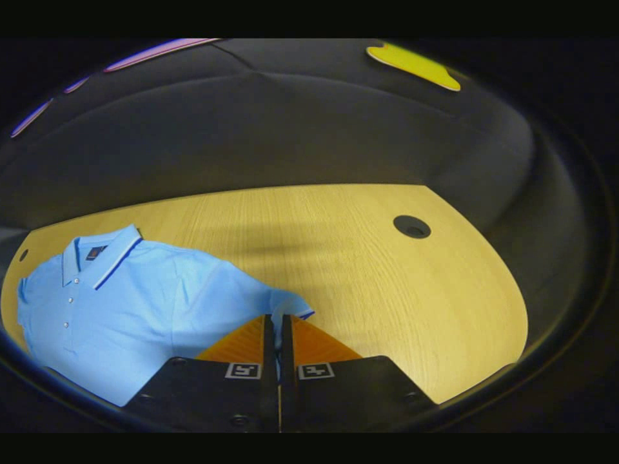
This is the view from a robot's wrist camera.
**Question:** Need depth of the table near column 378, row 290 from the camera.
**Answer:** ~19.5 cm

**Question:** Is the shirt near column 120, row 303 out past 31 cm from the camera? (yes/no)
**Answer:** No

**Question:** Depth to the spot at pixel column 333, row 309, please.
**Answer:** ~17.6 cm

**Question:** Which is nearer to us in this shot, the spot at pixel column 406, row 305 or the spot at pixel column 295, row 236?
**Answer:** The spot at pixel column 406, row 305

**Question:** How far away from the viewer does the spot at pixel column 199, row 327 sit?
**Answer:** ~13.7 cm

